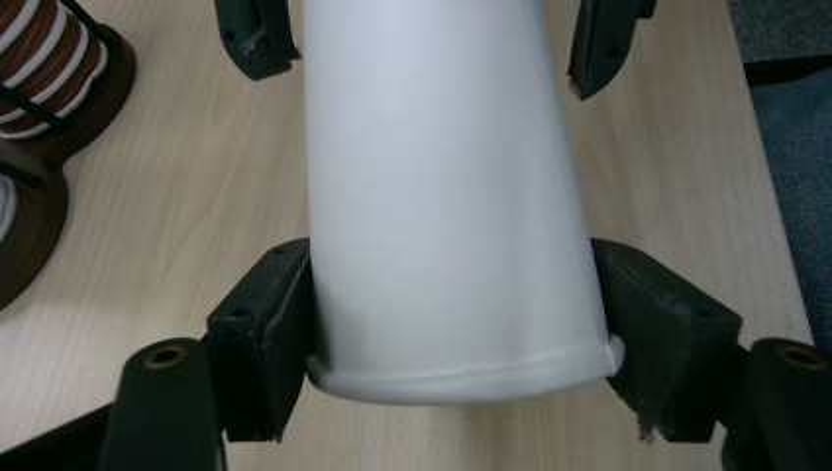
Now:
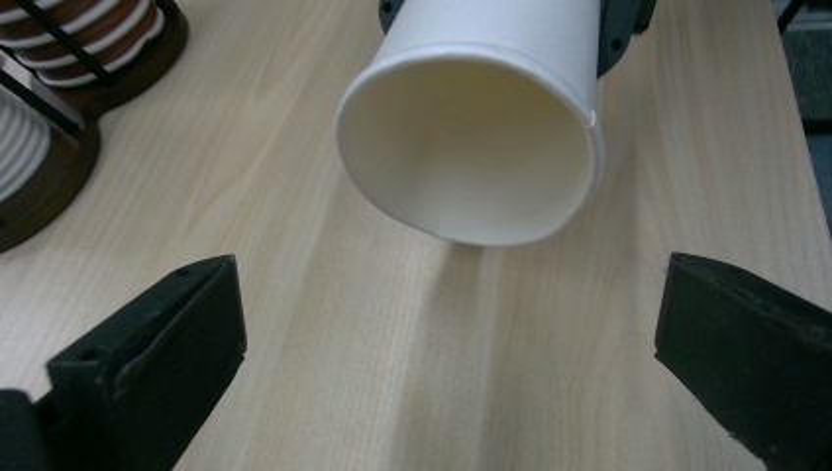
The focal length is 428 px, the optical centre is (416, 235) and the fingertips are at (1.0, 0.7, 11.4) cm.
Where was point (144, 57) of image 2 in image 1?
[94, 97]
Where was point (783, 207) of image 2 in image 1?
[735, 185]
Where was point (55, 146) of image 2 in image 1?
[23, 201]
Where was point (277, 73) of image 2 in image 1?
[230, 96]
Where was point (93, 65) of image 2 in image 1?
[44, 115]
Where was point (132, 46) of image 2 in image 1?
[81, 87]
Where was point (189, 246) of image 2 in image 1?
[169, 288]
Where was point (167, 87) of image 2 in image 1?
[124, 123]
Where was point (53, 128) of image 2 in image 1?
[18, 184]
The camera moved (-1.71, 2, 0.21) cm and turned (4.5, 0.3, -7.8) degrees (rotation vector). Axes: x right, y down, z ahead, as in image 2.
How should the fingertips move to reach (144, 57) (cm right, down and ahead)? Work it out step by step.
Same point in image 1: (94, 97)
Lens distortion: small
Corrected for the turn = (94, 97) rotated by (-4.5, -0.3, 7.8) degrees = (118, 92)
Shift in y = 92 − 57 = 35 px
Pixels from centre = 92 − 235 = -143 px
Depth = (focal length × move down − pixels from centre × move ahead) / shift = (428 × 2 − (-143) × 0.21) / 35 = (856 − (-30.03)) / 35 = 886.03 / 35 = 25.3 cm
Right of the camera ≈ -16.3 cm
Down from the camera ≈ -10.7 cm
Offset = (right, down, depth) − fingertips = (-16.3, -10.7, 25.3) − (1.0, 0.7, 11.4) = (-17.3, -11.4, 13.9) cm
If I closed now, would that point be between the fingertips? no
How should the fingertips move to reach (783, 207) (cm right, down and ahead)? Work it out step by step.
Same point in image 1: (735, 185)
Lens distortion: small
Corrected for the turn = (735, 185) rotated by (-4.5, -0.3, 7.8) degrees = (732, 262)
Shift in y = 262 − 207 = 55 px
Pixels from centre = 262 − 235 = 27 px
Depth = (focal length × move down − pixels from centre × move ahead) / shift = (428 × 2 − 27 × 0.21) / 55 = (856 − 5.67) / 55 = 850.33 / 55 = 15.5 cm
Right of the camera ≈ 13.5 cm
Down from the camera ≈ -1.1 cm
Offset = (right, down, depth) − fingertips = (13.5, -1.1, 15.5) − (1.0, 0.7, 11.4) = (12.5, -1.8, 4.1) cm
If I closed now, would that point be between the fingertips? no
